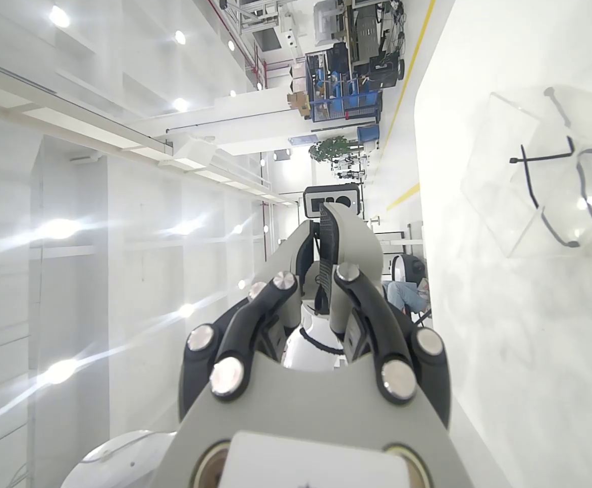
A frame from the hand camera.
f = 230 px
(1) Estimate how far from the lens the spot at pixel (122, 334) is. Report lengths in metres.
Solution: Roughly 4.00 m.
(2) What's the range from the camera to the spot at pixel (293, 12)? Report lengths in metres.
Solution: 3.83 m, roughly.
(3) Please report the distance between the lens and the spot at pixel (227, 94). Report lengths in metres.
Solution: 5.21 m.
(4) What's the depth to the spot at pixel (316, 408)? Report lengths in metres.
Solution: It's roughly 0.06 m from the lens.
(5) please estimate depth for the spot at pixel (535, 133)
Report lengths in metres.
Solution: Somewhere near 0.15 m.
